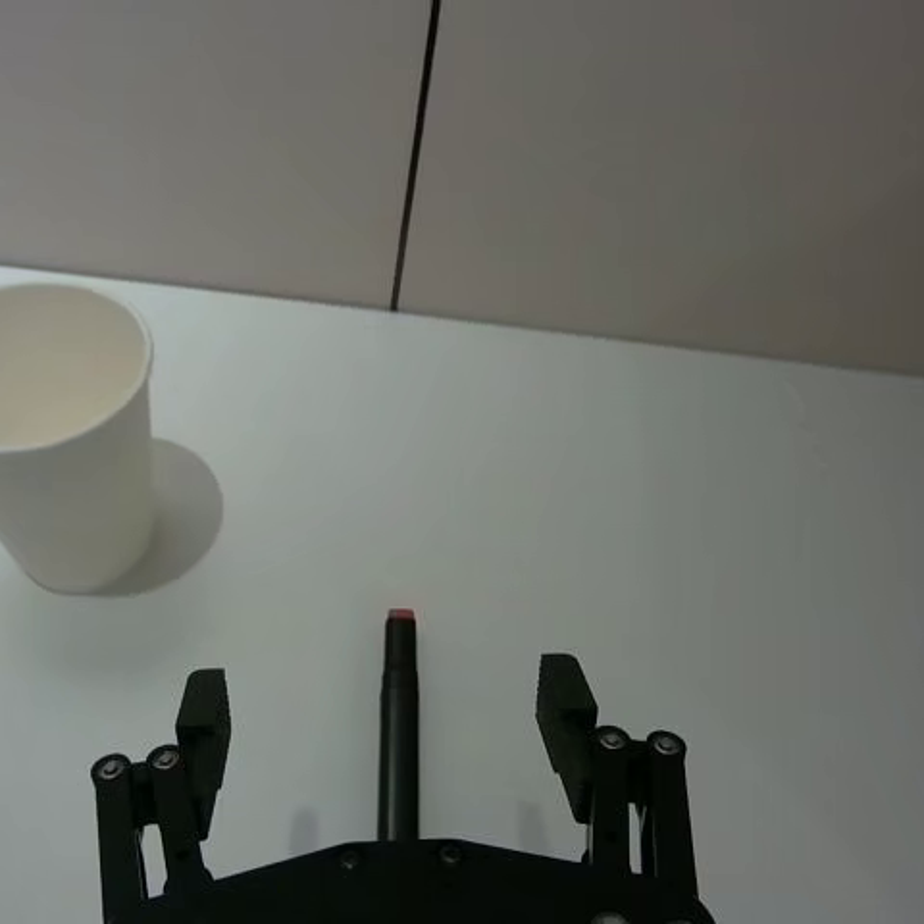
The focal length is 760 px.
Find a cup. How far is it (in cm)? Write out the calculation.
Position in the image: (20, 384)
Edges: (21, 285), (24, 570)
Size in pixels = sqrt((24 - 21)^2 + (570 - 285)^2) = 285 px
Actual size ≈ 11.7 cm
Distance = focal length * actual size / size in pixels = 760 * 11.7 / 285 = 31.2 cm
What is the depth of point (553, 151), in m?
0.389
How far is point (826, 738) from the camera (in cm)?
33.5
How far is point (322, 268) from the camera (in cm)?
45.9
